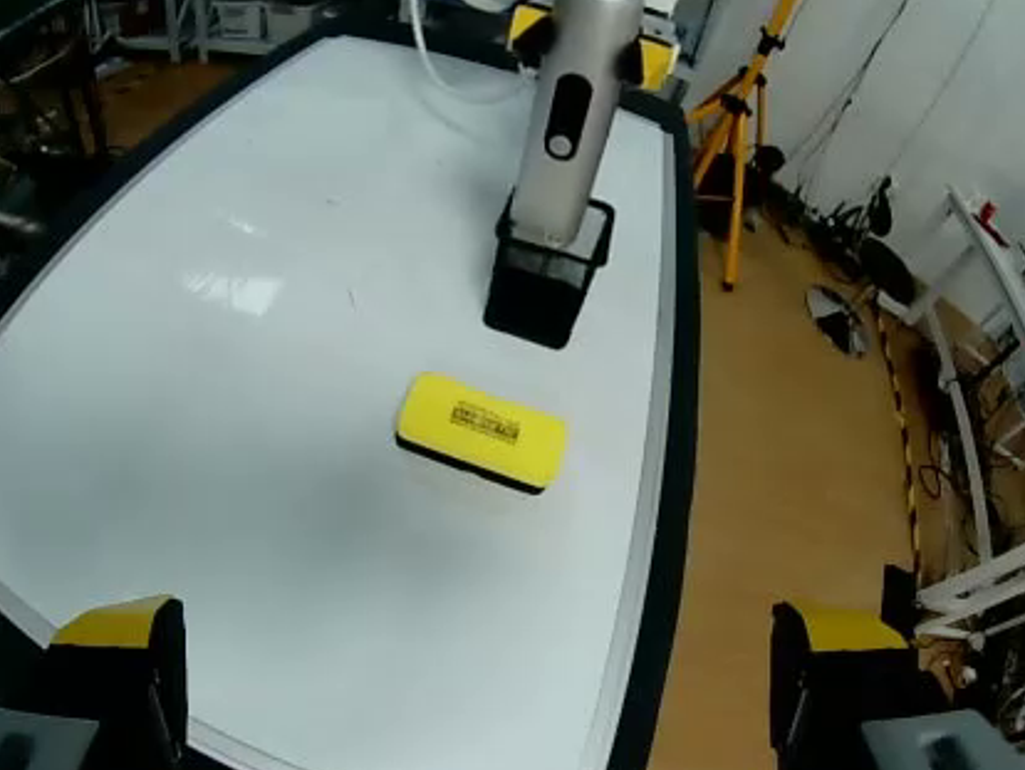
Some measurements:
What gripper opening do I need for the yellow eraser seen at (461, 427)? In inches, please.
2.1 inches
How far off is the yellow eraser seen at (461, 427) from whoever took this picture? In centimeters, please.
34.1 centimeters
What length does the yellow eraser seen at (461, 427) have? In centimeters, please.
10.9 centimeters
